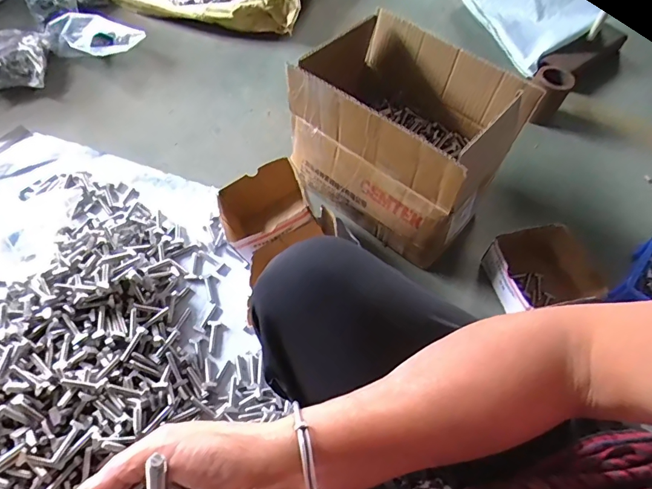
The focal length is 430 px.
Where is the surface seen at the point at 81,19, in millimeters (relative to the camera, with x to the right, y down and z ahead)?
(-575, -530, 1019)

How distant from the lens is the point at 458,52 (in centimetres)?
66.1

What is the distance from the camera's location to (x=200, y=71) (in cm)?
105.0

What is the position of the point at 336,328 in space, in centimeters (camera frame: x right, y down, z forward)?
(0.8, 6.7, 33.9)

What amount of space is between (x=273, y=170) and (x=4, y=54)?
71.4 cm

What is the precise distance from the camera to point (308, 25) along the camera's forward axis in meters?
1.099

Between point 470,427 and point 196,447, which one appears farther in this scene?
point 470,427

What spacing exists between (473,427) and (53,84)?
1.141 metres

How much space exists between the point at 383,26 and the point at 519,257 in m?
0.474

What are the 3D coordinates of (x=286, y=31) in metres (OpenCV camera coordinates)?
(-0.098, -0.536, 1.082)

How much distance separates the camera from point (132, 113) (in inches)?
38.02

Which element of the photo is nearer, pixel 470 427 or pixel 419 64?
pixel 470 427

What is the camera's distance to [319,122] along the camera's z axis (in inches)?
27.90

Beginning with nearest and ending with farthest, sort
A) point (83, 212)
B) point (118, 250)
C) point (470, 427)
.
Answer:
point (470, 427) → point (118, 250) → point (83, 212)

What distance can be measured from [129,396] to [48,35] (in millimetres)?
910

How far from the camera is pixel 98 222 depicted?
2.647ft

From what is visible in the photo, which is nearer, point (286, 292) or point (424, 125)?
point (286, 292)

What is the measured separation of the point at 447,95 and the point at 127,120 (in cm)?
68.5

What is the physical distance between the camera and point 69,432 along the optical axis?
56.6 cm

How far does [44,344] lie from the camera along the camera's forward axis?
0.621 meters

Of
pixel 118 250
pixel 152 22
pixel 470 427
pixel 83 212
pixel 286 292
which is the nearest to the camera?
pixel 470 427

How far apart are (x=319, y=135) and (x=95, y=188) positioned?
0.454m

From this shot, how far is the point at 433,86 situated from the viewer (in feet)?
2.452
